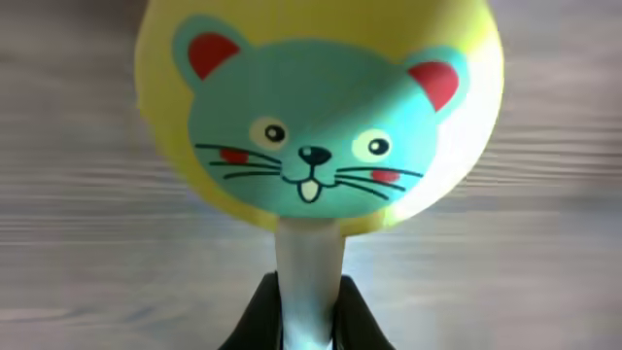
Measured from the camera, pixel (409, 132) is 7.0 cm away.
Pixel (72, 215) is at a depth of 13.7 cm.
From the viewpoint, pixel (402, 319) is farther than pixel (414, 174) by approximately 15.8 cm.
Depth-wise, pixel (503, 211) exceeds pixel (464, 97) by 8.9 cm.
The distance separating pixel (528, 165) and pixel (409, 132) is roughly 9.9 cm.
In camera coordinates, pixel (528, 165) has a depth of 13.7 cm.
